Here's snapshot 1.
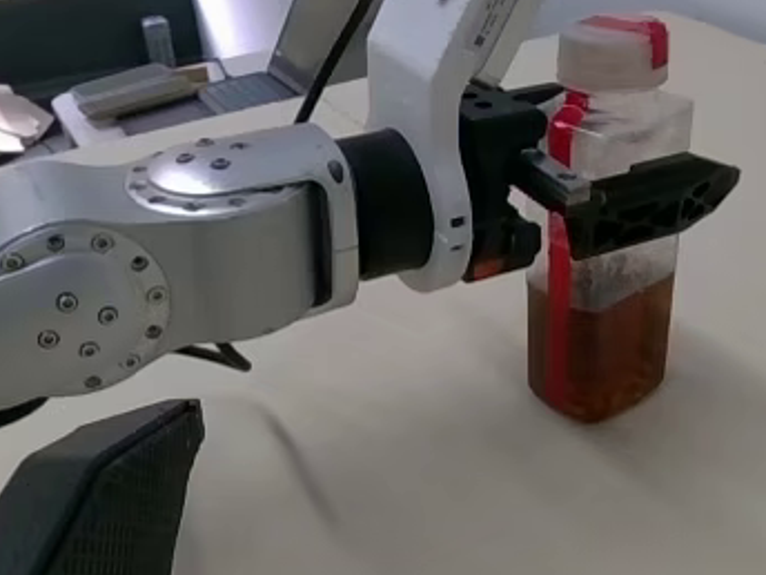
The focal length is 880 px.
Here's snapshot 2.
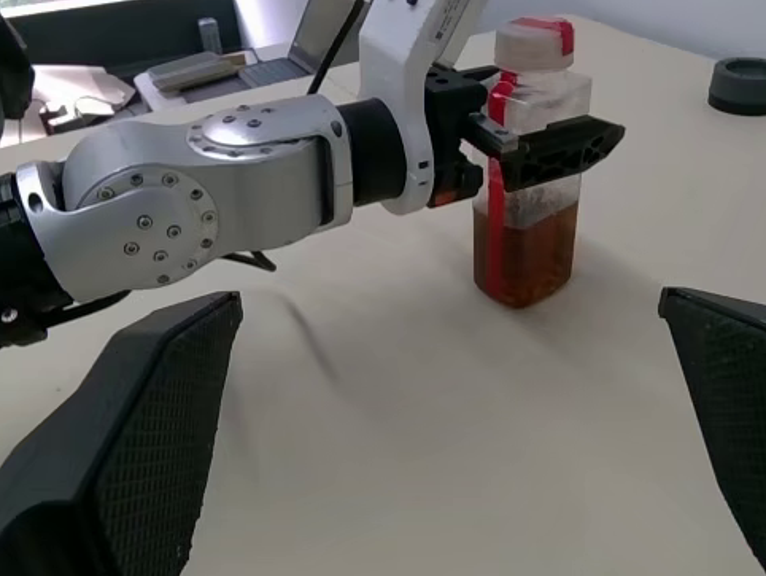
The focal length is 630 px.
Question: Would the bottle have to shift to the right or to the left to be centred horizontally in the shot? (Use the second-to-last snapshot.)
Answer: left

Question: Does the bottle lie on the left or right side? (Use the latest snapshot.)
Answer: right

